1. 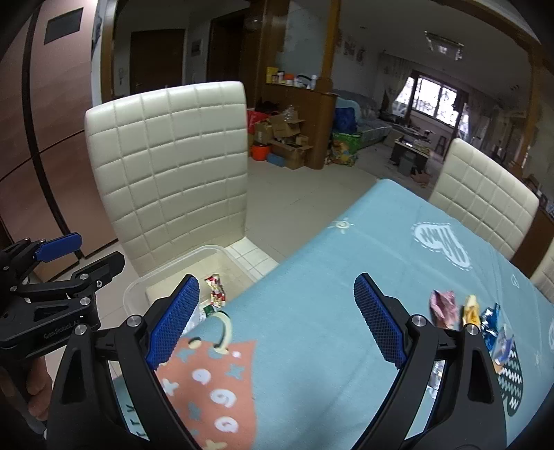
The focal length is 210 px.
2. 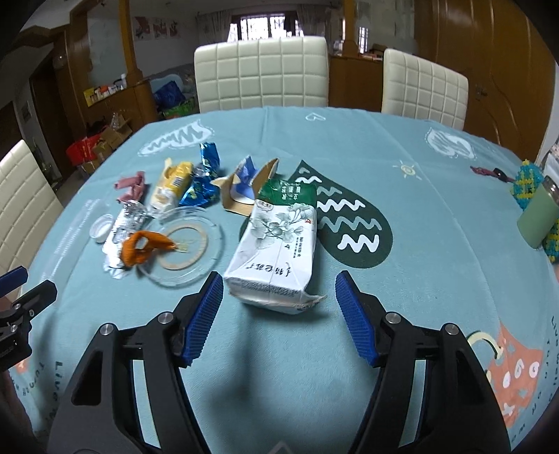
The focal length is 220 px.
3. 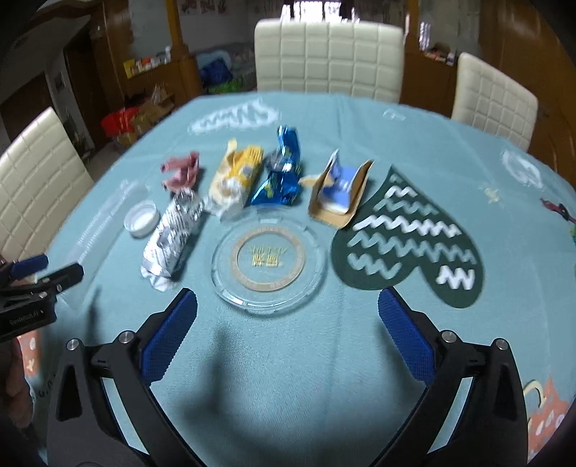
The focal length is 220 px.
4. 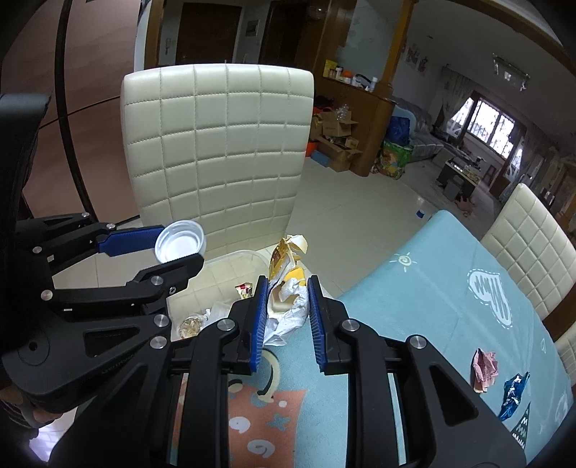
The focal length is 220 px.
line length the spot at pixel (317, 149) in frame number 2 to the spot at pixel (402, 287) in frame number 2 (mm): 230
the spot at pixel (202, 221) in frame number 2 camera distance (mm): 211
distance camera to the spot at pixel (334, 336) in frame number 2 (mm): 132
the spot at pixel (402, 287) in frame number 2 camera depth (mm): 152
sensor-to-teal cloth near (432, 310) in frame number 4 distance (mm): 244
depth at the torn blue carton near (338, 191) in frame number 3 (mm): 190
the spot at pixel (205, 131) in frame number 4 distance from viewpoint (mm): 352
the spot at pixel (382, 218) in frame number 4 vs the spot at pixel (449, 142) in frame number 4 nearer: spot at pixel (382, 218) in frame number 4
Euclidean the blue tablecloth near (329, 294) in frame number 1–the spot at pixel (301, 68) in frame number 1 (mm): 2604
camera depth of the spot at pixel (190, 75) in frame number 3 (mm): 1558
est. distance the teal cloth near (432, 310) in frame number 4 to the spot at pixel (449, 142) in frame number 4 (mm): 5669
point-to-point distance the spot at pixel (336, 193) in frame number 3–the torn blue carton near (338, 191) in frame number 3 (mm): 3
